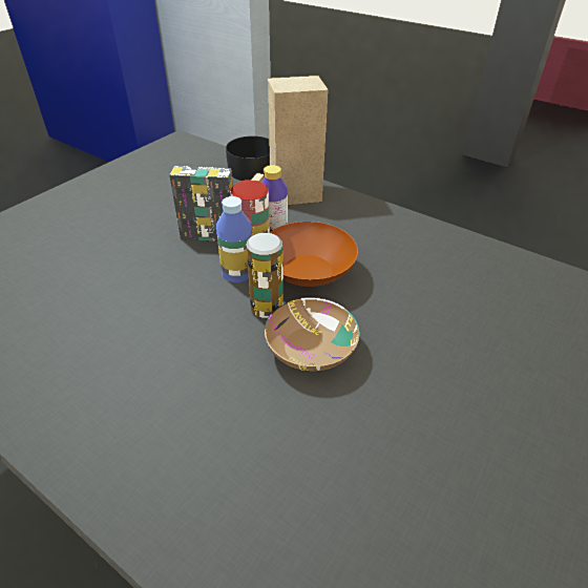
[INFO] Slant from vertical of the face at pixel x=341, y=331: 48 deg
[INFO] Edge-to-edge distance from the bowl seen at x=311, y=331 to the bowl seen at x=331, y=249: 2.9 centimetres
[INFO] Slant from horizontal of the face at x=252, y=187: 0 deg
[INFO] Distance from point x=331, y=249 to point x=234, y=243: 18.9 centimetres
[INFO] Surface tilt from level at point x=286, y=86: 1 deg
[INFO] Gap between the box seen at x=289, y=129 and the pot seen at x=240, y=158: 3.8 centimetres
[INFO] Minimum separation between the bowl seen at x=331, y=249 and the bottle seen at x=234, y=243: 1.3 centimetres
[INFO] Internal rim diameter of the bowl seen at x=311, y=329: 13.4 centimetres
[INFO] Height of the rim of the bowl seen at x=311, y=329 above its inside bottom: 3.5 centimetres
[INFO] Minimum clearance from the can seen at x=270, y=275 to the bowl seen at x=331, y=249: 0.6 centimetres
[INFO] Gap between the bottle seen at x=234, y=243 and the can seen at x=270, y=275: 5.5 centimetres
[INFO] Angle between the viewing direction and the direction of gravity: 49 deg
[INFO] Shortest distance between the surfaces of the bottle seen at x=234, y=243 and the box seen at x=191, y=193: 6.3 centimetres
